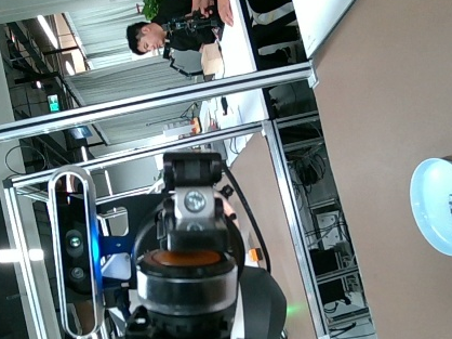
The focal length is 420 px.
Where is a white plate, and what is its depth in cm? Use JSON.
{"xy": [437, 177], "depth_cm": 77.7}
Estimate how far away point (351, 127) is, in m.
1.095
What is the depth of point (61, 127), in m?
1.161
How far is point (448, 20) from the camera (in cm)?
67.9
